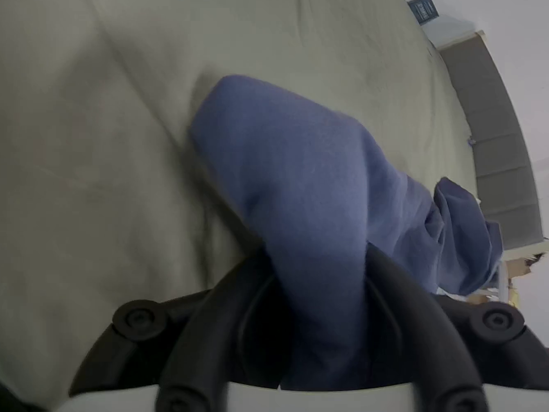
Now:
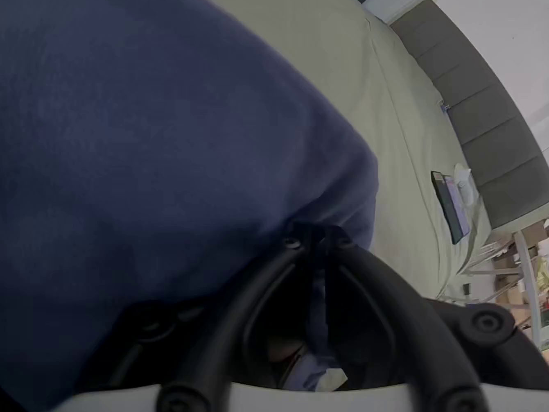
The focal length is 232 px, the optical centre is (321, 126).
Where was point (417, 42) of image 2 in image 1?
[461, 75]
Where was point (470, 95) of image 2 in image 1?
[494, 136]
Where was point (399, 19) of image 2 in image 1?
[448, 48]
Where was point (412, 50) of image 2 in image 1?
[454, 81]
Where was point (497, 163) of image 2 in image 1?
[500, 200]
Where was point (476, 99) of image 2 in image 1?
[498, 141]
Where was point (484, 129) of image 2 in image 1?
[498, 168]
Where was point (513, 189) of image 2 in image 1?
[508, 225]
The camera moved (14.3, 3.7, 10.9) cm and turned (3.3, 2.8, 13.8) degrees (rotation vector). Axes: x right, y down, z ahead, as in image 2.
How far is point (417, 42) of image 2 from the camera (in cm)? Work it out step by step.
Match in image 1: (461, 75)
Lens distortion: too large to triangulate
Depth by eye ≈ 102.7 cm
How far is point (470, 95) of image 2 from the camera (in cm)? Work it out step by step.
Match in image 1: (494, 136)
Lens distortion: too large to triangulate
Depth by eye ≈ 79.5 cm
